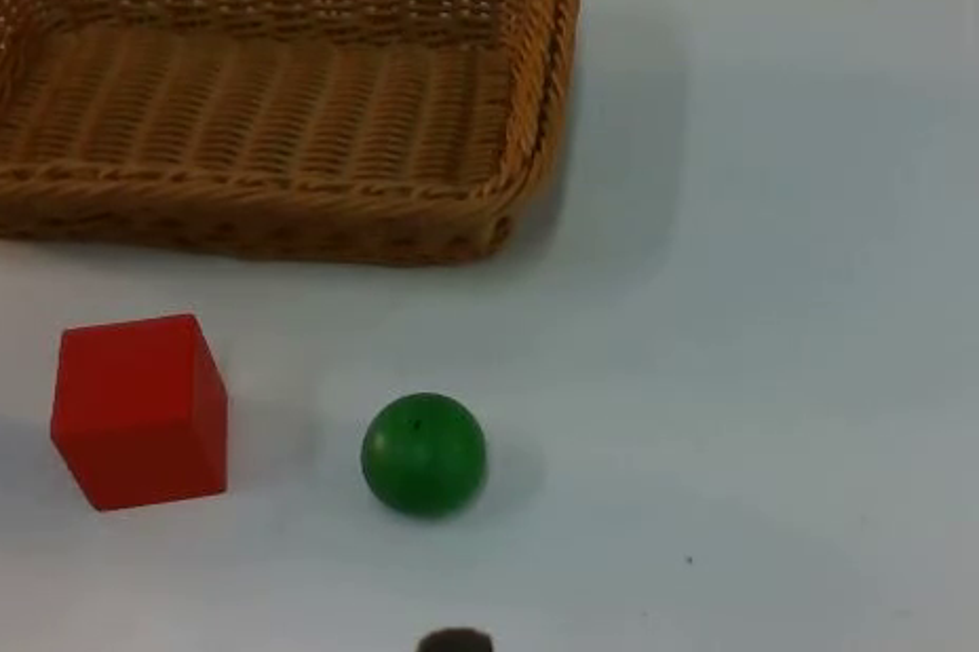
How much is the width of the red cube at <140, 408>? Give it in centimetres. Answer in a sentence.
The true width of the red cube at <140, 408> is 6.4 centimetres.
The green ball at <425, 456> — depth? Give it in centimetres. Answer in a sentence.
The camera sees the green ball at <425, 456> at a depth of 43.7 centimetres.
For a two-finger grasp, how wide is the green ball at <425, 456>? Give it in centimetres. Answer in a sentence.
The green ball at <425, 456> is roughly 4.3 centimetres across.
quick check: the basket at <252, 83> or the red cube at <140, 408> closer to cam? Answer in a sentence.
Of the basket at <252, 83> and the red cube at <140, 408>, the one in front from the camera's view is the red cube.
